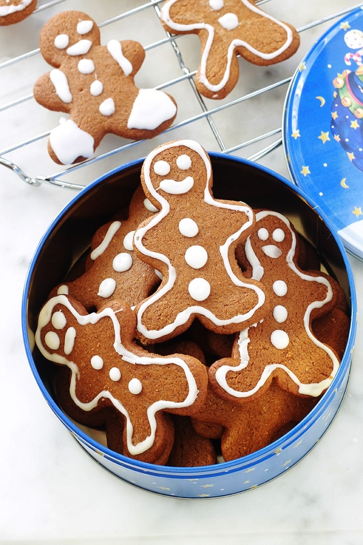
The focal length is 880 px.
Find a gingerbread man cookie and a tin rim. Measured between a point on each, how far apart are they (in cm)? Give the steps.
Gingerbread man cookie: pixel (192, 248), depth ≈ 49.9 cm
Tin rim: pixel (222, 465), depth ≈ 45.7 cm
Offset across the image ≈ 11.5 cm
Depth offset = 49.9 - 45.7 = 4.2 cm
Straight-line distance = sqrt(offset across the image^2 + depth offset^2) = sqrt(11.5^2 + 4.2^2) = 12.2 cm
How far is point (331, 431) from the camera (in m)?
0.568
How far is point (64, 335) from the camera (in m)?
0.513
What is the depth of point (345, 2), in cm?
64.1
